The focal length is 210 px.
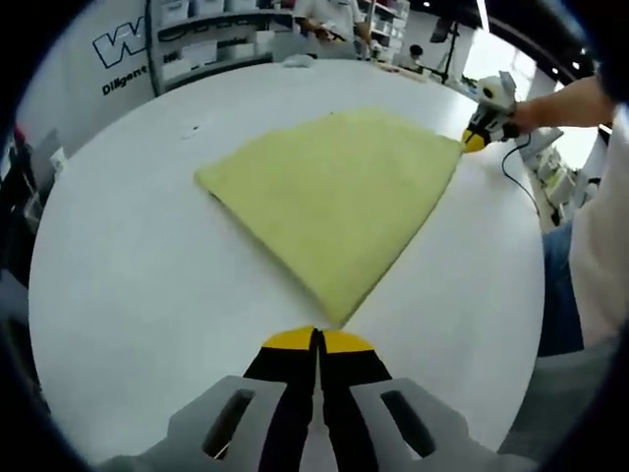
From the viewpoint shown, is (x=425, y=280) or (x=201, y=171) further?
(x=201, y=171)

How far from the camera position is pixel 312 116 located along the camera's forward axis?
312 millimetres

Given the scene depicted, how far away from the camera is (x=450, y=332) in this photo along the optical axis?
0.127 metres

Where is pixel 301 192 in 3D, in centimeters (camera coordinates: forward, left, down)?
(19.4, 1.6, -4.1)

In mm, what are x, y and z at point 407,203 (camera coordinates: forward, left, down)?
(201, -92, -34)

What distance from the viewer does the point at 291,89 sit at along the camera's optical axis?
418 millimetres

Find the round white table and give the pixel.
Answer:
(139,265)

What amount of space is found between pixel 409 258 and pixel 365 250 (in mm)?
40

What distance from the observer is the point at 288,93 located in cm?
39.3

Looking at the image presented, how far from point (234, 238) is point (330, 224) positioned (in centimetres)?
8.1

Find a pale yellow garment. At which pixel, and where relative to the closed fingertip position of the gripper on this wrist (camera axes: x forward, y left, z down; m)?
(334,197), offset (0.069, -0.018, -0.087)

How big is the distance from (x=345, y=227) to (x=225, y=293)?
0.109 metres

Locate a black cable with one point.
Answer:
[503,169]

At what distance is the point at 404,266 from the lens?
0.159 meters

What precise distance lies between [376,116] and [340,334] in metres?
0.381

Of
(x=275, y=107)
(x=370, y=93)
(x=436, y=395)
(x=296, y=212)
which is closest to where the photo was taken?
(x=436, y=395)

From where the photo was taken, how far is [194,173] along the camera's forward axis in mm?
208

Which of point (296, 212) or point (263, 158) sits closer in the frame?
point (296, 212)

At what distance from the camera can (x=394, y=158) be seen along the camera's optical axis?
0.249 metres

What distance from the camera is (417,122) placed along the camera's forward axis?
1.193 feet
